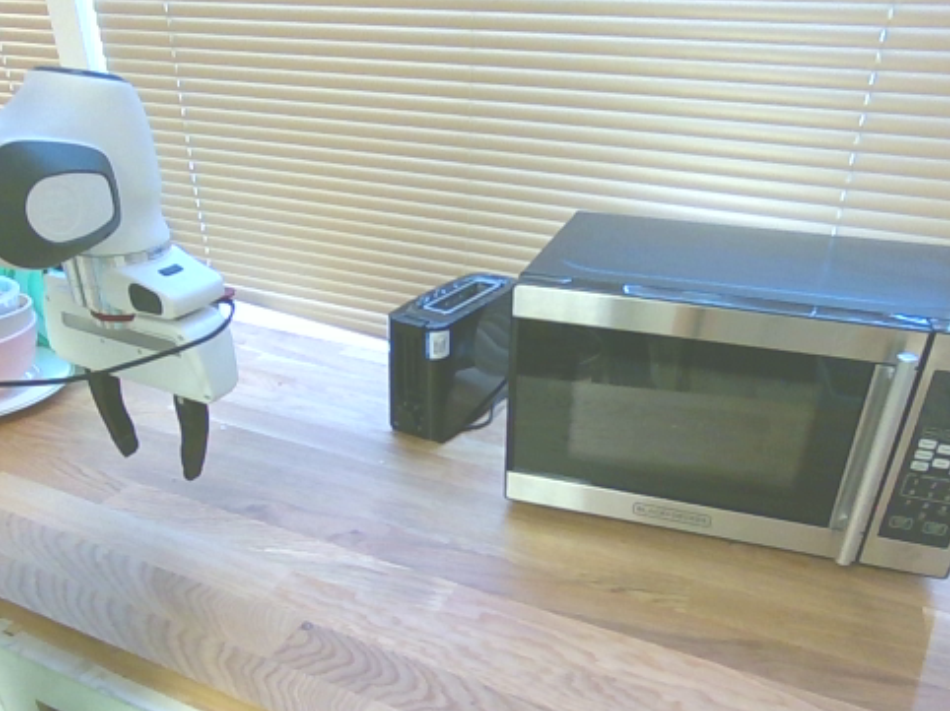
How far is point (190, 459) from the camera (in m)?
0.72
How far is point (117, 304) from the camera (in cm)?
62.7
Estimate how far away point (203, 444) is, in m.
0.73
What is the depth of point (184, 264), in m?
0.65
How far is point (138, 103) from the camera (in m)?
0.59
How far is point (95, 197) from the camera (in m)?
0.55
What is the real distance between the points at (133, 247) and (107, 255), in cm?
2.0
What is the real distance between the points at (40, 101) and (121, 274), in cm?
13.0
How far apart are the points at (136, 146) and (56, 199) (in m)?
0.09
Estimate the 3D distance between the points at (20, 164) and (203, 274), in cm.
16.3
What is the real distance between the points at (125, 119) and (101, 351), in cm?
20.9
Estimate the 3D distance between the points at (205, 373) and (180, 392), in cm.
5.6
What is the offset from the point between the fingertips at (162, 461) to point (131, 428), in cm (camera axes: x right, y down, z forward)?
-3.3, -3.3, 0.6
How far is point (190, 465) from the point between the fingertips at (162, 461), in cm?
5.3
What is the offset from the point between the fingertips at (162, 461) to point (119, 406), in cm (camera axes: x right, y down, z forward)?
-3.6, -5.3, -1.5
